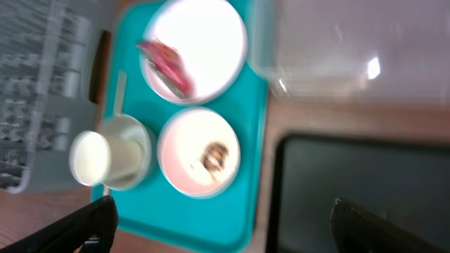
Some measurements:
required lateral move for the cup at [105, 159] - left
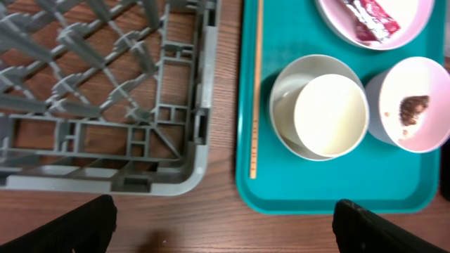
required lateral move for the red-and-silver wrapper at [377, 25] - right
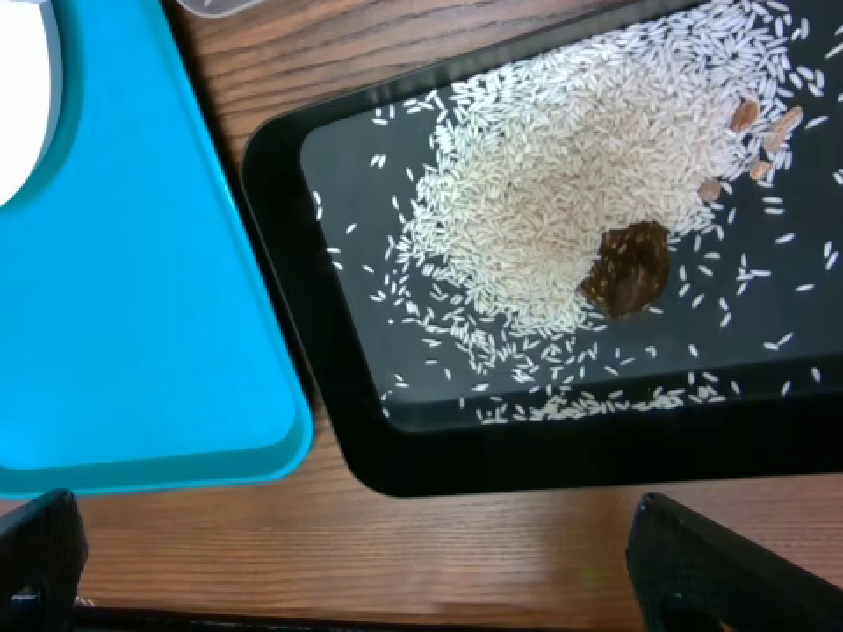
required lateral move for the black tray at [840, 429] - right
